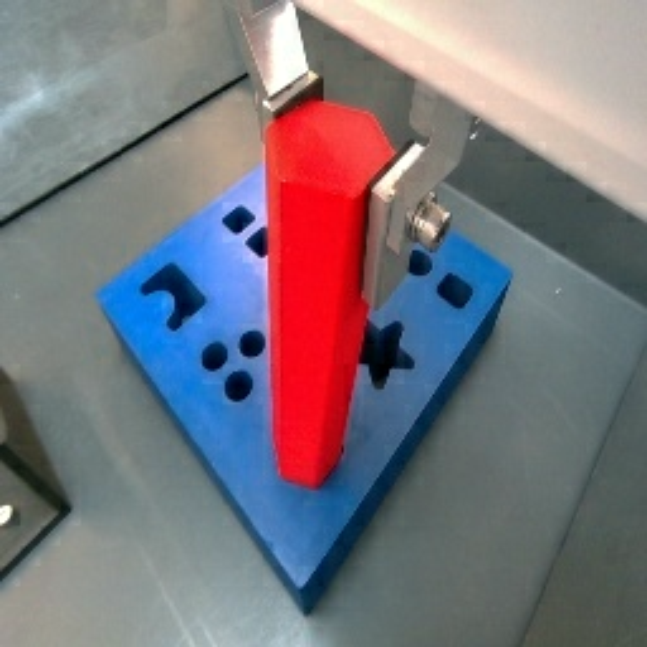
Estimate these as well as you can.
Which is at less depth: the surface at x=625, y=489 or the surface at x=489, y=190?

The surface at x=625, y=489

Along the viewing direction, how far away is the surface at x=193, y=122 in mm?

518mm

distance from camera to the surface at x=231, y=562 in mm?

252mm

